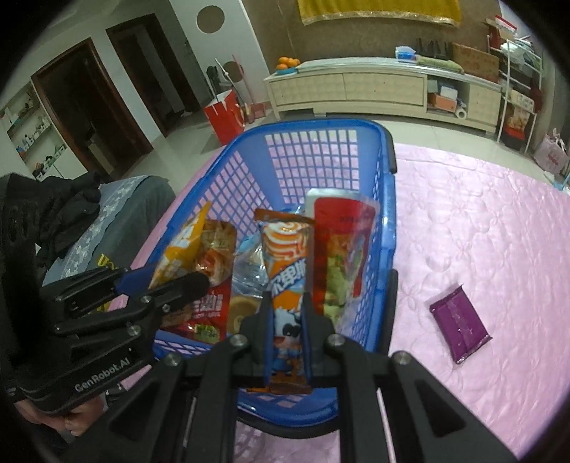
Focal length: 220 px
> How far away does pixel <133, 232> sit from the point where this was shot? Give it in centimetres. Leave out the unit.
54.6
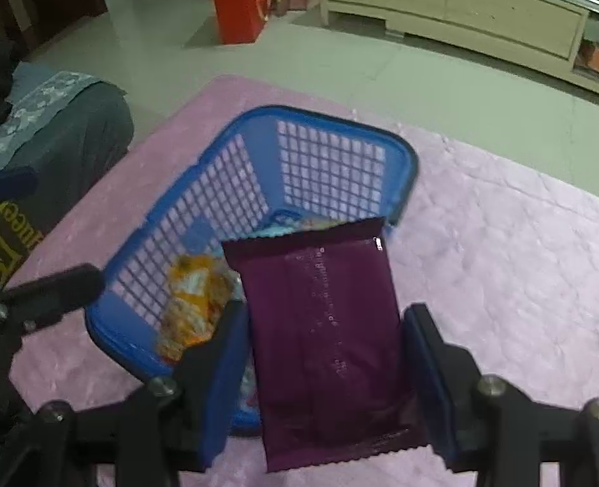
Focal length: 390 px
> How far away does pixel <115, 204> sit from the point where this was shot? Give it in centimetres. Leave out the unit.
47.5
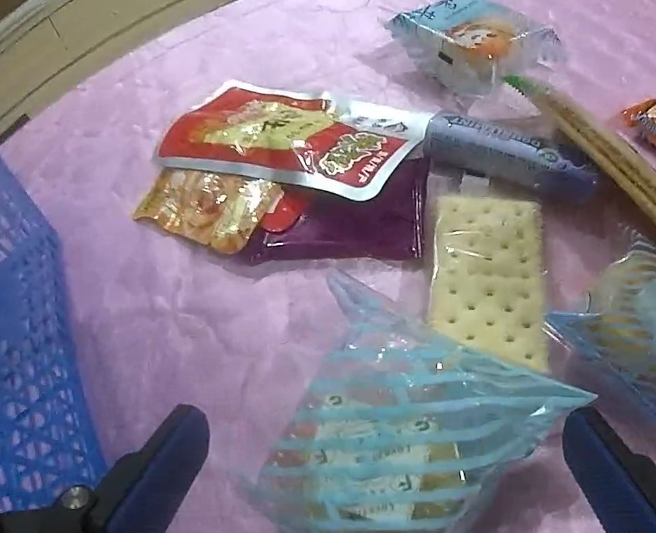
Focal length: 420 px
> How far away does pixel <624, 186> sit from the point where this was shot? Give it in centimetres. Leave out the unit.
12.5
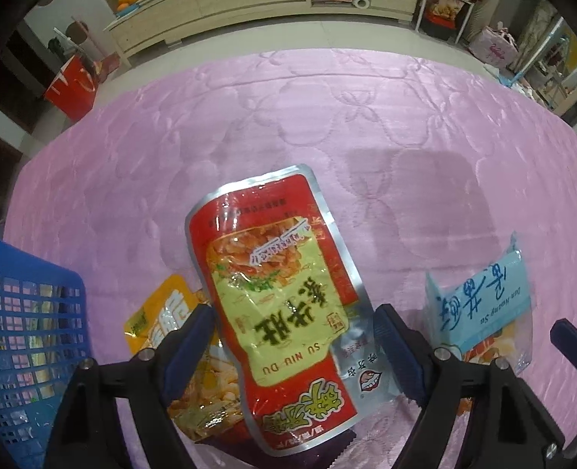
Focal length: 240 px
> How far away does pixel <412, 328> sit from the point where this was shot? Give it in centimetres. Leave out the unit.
10.5
